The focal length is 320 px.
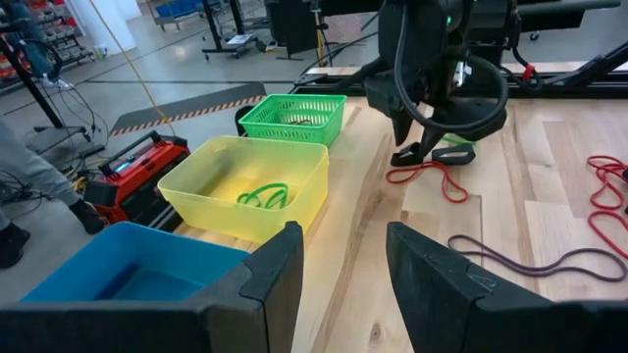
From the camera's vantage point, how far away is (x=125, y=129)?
113.86 inches

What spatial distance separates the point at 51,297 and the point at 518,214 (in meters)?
0.468

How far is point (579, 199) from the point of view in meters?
0.349

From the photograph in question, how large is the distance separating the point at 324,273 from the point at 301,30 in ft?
12.109

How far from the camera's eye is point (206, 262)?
302 mm

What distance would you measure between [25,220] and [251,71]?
2545mm

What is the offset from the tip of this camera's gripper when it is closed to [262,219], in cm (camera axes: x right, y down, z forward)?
(-6.6, 2.2, 21.6)

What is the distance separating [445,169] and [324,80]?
391mm

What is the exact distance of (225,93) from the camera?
3.244 m

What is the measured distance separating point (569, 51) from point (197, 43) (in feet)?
15.820

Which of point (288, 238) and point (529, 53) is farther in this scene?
point (529, 53)

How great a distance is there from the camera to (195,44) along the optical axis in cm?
502.6

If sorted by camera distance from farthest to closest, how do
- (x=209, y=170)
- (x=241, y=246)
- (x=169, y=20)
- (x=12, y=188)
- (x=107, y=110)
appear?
1. (x=169, y=20)
2. (x=107, y=110)
3. (x=12, y=188)
4. (x=209, y=170)
5. (x=241, y=246)

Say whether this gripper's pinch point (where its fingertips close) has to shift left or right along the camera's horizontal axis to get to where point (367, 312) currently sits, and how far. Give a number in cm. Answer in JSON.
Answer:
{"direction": "right", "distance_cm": 3.5}

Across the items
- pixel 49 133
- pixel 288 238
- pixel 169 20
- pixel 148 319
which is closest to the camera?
pixel 148 319

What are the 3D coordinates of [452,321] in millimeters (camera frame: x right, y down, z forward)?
(28, 29, 64)

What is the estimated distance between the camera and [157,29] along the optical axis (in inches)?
229.50

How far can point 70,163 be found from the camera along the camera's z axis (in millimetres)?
2512

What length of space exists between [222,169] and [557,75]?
1.889 feet

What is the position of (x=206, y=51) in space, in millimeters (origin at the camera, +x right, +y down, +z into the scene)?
(-1567, -1818, 4492)

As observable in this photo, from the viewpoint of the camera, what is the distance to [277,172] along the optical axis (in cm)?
45.1

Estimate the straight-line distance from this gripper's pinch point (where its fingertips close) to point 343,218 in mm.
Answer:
275

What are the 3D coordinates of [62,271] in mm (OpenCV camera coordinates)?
(-234, 84, 288)

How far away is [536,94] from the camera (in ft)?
1.762

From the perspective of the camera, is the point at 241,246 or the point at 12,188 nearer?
the point at 241,246

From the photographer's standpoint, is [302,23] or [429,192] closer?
[429,192]

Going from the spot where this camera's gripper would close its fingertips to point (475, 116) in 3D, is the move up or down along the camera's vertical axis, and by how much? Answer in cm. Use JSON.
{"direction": "up", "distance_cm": 8.3}
